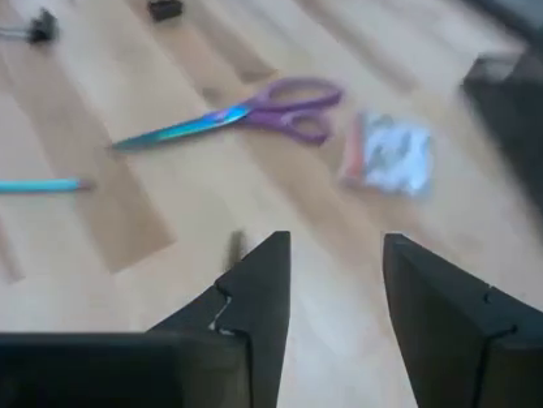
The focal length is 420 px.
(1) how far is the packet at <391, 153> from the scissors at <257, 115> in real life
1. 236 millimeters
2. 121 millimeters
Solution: 2
